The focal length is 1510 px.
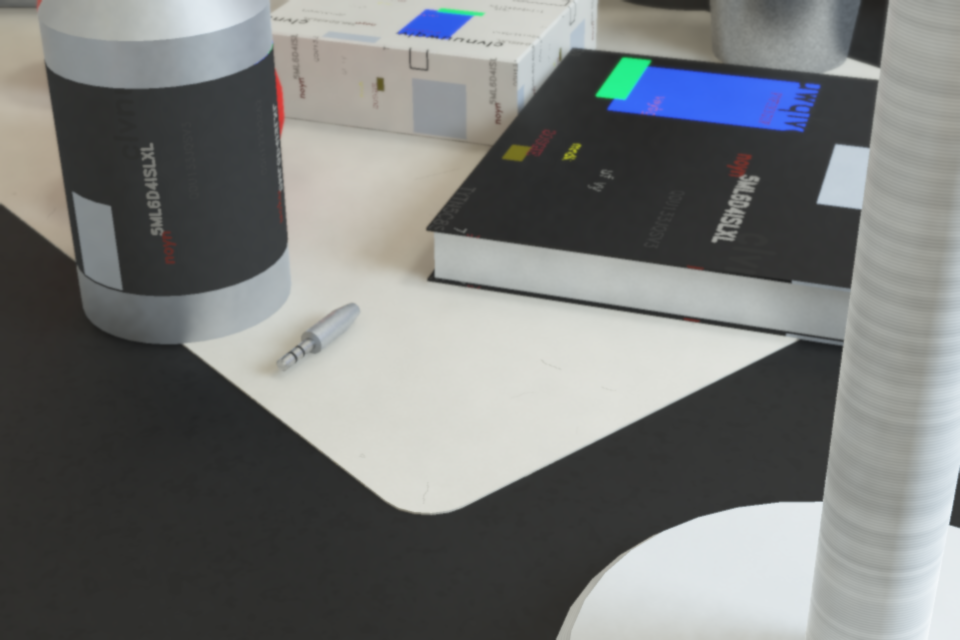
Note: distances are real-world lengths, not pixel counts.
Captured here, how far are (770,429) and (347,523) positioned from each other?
0.360 ft

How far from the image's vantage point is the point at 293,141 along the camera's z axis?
0.54 metres

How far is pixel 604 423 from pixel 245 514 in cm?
9.3

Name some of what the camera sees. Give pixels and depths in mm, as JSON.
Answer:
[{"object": "plug", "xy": [321, 334], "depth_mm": 409}]

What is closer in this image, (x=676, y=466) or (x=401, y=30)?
(x=676, y=466)

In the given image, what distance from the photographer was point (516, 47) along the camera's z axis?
1.723ft

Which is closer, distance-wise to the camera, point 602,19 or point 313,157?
point 313,157

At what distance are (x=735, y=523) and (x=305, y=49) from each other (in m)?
0.28

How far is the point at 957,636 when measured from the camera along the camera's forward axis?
292 millimetres

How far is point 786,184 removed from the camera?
46.2cm

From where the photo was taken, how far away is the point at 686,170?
472 millimetres

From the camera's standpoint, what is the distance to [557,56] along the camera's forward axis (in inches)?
21.99

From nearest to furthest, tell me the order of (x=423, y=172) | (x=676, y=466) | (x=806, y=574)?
(x=806, y=574)
(x=676, y=466)
(x=423, y=172)

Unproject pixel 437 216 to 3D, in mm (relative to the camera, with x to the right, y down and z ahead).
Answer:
(-12, -30, 444)

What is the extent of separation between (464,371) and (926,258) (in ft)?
0.63

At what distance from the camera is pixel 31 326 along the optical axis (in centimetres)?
42.6

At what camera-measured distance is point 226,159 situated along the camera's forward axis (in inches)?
15.59

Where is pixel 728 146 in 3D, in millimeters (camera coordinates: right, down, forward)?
(80, -56, 488)
